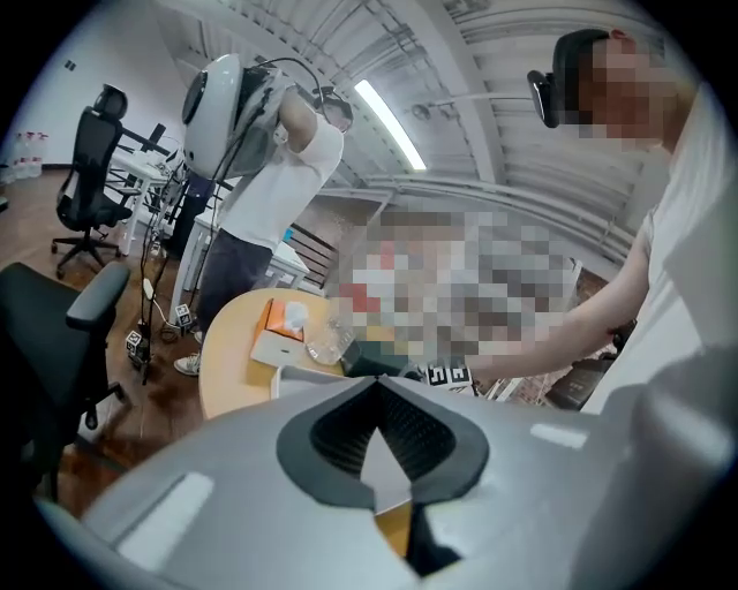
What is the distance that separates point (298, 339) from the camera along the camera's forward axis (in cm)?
32.5

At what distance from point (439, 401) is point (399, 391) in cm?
2.2

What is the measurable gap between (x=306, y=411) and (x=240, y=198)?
2.463ft

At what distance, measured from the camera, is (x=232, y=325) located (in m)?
0.329

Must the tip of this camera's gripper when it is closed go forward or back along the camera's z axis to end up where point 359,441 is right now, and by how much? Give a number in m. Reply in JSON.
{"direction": "back", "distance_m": 0.029}

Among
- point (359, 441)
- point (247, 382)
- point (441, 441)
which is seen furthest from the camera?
point (247, 382)

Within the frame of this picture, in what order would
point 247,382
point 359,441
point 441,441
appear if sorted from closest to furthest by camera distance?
point 441,441, point 359,441, point 247,382

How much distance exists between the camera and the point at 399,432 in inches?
3.12

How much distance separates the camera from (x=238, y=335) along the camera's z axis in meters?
0.316

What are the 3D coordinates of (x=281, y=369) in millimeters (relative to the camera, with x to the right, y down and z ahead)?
(-168, 145, 288)

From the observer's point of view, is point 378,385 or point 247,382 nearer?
point 378,385

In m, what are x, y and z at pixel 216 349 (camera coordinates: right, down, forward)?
(-0.286, 0.107, 0.249)

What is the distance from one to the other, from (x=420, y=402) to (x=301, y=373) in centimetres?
31.1

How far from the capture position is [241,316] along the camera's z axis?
37.6 centimetres

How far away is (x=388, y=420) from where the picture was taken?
0.090m

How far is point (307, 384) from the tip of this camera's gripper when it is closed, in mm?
282

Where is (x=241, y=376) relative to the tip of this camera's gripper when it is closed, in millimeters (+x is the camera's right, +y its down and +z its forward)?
(-234, 94, 134)

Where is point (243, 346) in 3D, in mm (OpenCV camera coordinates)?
(-264, 113, 304)

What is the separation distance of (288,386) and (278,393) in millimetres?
40

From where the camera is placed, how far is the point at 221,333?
0.948ft

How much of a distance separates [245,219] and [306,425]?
73.5 cm

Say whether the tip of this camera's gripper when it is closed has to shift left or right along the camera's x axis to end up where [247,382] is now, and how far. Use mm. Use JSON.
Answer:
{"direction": "left", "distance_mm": 222}

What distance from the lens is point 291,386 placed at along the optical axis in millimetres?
286

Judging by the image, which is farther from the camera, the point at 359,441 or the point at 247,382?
the point at 247,382

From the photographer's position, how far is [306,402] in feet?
0.229

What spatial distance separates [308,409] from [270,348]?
0.295 metres

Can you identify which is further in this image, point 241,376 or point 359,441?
point 241,376
